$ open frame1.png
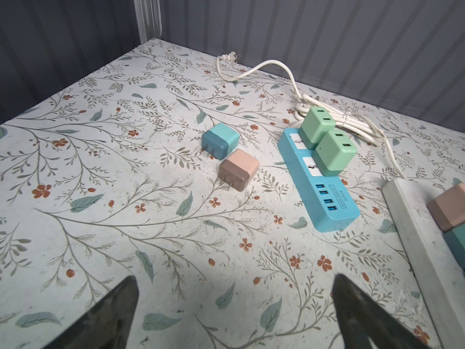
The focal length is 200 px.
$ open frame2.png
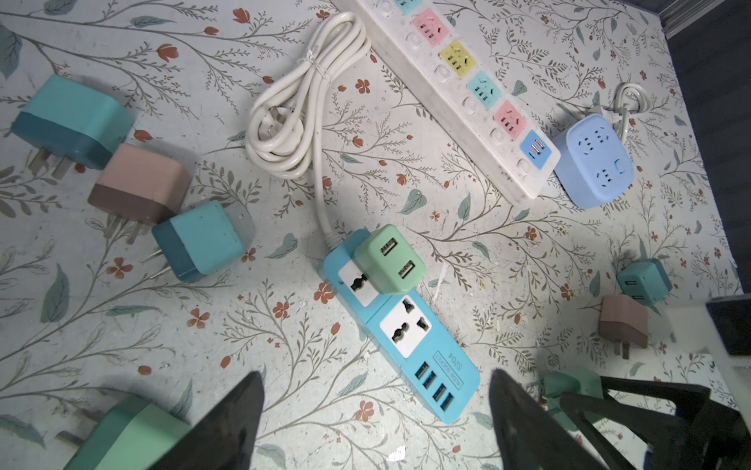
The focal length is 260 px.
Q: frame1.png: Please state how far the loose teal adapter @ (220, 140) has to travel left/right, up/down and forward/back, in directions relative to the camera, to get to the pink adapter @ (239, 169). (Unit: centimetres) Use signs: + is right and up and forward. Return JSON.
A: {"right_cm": 2.7, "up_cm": -4.0, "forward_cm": -2.9}
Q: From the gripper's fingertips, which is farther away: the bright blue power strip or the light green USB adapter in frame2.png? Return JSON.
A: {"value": "bright blue power strip"}
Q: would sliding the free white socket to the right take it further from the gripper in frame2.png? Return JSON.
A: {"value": true}
